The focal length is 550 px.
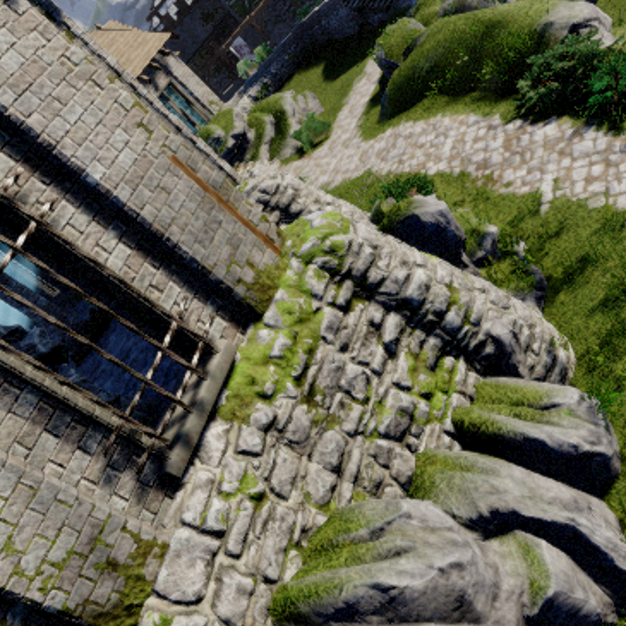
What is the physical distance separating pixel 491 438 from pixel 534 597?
2.07 meters

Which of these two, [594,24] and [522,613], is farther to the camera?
[594,24]

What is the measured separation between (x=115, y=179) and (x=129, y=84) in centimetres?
529

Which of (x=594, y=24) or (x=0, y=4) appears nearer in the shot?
(x=0, y=4)

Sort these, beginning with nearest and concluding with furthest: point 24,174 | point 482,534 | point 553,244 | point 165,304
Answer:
point 24,174
point 165,304
point 482,534
point 553,244

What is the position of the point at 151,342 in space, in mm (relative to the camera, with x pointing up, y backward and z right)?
(-310, -5838, -1759)

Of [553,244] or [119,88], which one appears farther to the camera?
[553,244]

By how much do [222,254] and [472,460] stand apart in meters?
4.24

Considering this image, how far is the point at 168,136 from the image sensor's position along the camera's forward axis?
700 cm

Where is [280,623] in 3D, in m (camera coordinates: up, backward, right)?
(-3.22, -5.75, -0.36)

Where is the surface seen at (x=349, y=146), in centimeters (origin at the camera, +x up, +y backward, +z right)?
(644, -2121, 132)

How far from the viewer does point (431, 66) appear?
1827 cm

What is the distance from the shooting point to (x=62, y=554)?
4.89 m

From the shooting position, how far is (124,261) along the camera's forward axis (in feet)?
20.3

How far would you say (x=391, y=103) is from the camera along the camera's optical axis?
780 inches

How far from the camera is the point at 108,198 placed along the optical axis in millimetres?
6040

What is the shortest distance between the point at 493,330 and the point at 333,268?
2828 mm

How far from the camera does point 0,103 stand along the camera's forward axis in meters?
5.37

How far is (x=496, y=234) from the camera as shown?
11884 millimetres

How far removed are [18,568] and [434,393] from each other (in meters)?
5.71

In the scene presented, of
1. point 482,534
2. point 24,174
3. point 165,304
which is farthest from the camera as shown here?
point 482,534

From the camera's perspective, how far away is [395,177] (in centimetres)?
1662

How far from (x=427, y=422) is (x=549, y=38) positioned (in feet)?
40.6
